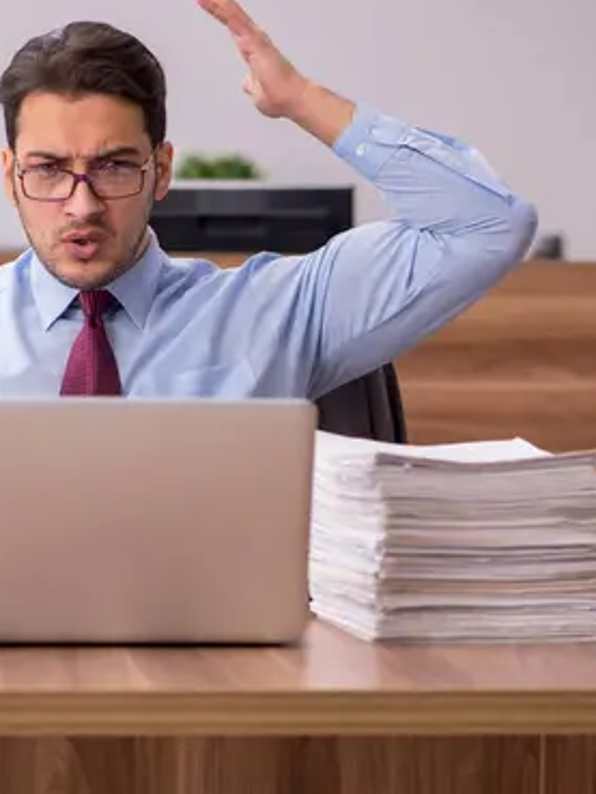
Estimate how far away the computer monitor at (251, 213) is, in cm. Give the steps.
Edge pixels: (151, 216), (353, 218)
Real span ≈ 25.8 cm
Span in pixels = √((353 - 151)² + (218 - 216)²) = 202 px
Focal length ≈ 3210 px
Distance = focal length · real span / span in pixels = 3210 · 25.8 / 202 = 410.0 cm
